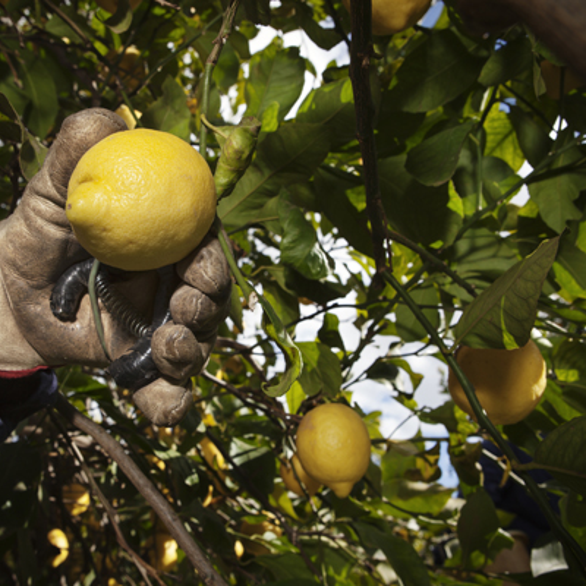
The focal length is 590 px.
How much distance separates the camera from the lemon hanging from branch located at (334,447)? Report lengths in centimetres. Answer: ~52.3cm
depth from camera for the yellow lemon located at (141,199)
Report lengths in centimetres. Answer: ~29.2cm
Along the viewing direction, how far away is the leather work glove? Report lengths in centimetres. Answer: ~39.5cm
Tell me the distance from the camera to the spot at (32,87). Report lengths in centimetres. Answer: ~58.8cm
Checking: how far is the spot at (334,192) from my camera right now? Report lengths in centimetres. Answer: ~53.4cm
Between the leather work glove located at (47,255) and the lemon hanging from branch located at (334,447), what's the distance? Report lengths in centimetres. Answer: ~29.8cm
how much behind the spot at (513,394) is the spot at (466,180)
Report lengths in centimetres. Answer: ~9.4cm
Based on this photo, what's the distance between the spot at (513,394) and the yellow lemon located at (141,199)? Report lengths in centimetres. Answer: ~34.4cm
